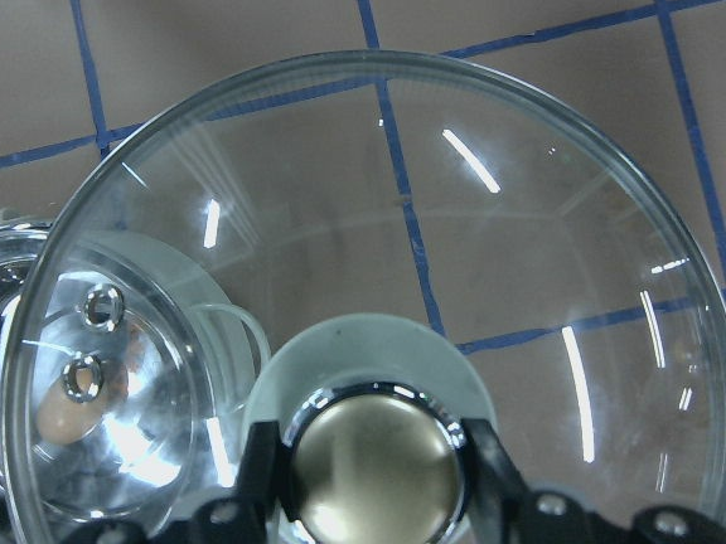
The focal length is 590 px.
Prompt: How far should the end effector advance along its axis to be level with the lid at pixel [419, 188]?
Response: 32.2 centimeters

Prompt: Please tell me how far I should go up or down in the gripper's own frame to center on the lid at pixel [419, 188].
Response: up: 6.6 centimeters

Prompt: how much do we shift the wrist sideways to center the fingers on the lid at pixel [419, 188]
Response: right: 6.3 centimeters

